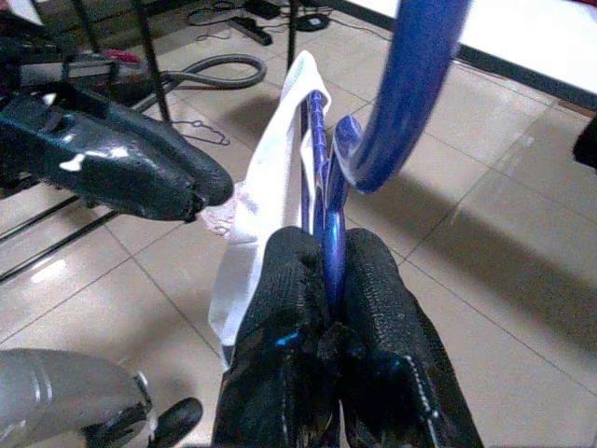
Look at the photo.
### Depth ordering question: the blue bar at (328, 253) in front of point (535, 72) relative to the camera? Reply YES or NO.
YES

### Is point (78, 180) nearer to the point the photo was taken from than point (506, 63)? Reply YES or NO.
YES

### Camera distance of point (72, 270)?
1.088 m

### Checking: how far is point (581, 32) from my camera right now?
0.453 m

